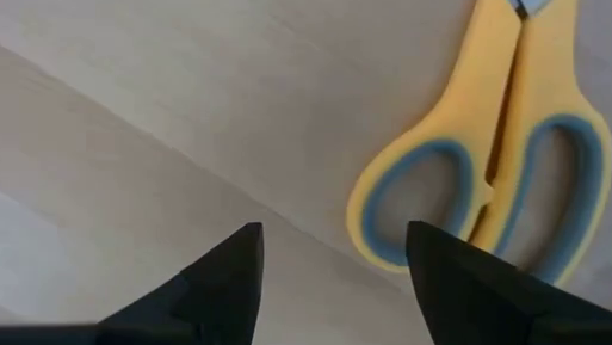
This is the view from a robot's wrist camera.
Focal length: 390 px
Prompt: What distance separates the yellow-handled scissors at column 510, row 156 from the camera? Roughly is fine.
Response: The yellow-handled scissors at column 510, row 156 sits about 12 cm away.

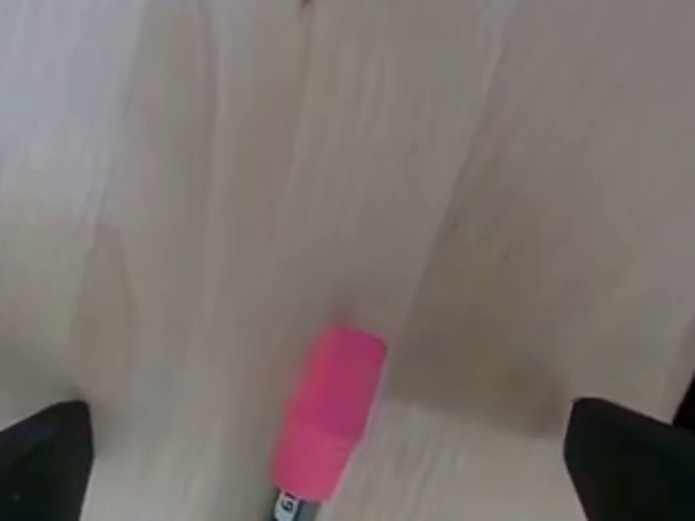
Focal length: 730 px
Prompt: What distance separates point column 177, row 39 from the camera? Roughly is fine.
Response: Point column 177, row 39 sits about 10 cm away.

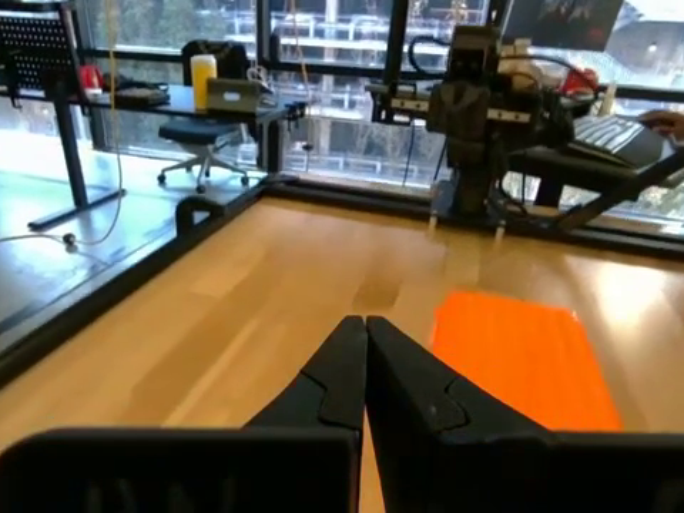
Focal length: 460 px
Prompt: What distance separates point column 622, row 287 from the camera? Roughly is fine.
Response: Point column 622, row 287 sits about 62 cm away.

